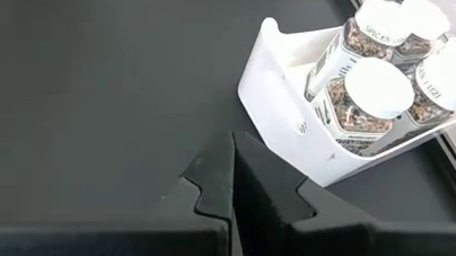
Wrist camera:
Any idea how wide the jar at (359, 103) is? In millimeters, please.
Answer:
64 mm
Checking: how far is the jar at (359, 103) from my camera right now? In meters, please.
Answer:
0.248 m
